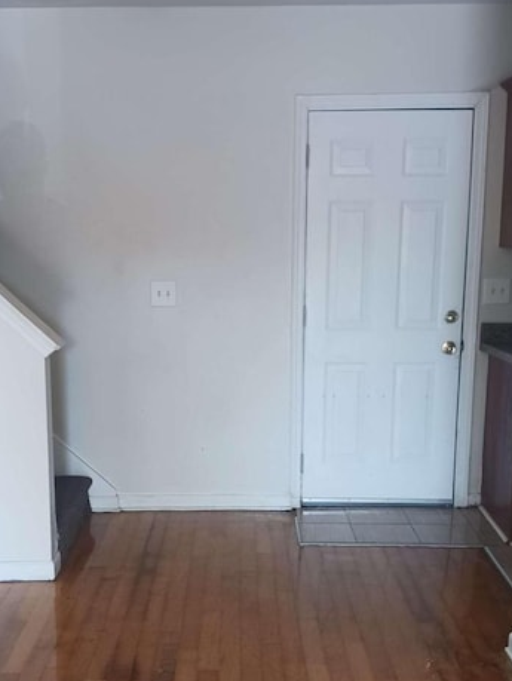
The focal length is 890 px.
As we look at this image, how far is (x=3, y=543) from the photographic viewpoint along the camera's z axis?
3.58 meters

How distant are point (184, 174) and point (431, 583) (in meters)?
2.23

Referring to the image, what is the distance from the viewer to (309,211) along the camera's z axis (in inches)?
173

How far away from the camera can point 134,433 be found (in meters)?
4.47

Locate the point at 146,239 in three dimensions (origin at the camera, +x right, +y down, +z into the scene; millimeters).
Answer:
(-537, -484, 4384)

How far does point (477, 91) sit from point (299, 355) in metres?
1.49

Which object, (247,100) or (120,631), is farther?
(247,100)

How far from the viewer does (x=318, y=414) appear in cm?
450

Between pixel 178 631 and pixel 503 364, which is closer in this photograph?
pixel 178 631

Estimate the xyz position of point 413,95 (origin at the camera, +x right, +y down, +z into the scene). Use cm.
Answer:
(74, -114, 433)

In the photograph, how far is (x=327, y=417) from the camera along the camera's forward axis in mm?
4502

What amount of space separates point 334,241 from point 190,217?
2.33 feet

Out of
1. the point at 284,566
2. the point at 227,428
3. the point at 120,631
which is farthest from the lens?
the point at 227,428

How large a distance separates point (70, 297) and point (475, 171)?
206 cm

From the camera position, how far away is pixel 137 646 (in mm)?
2976

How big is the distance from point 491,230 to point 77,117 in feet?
6.74

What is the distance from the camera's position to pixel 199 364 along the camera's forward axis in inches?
175

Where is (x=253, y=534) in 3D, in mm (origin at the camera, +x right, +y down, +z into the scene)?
(-14, 928, 4151)

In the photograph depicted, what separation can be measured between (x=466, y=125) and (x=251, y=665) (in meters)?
2.78

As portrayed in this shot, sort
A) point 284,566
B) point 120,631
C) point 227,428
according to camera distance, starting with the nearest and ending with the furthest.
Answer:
point 120,631 < point 284,566 < point 227,428

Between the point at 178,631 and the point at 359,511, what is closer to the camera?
the point at 178,631

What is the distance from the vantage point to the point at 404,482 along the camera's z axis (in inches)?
179

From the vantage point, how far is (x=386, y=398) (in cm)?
449
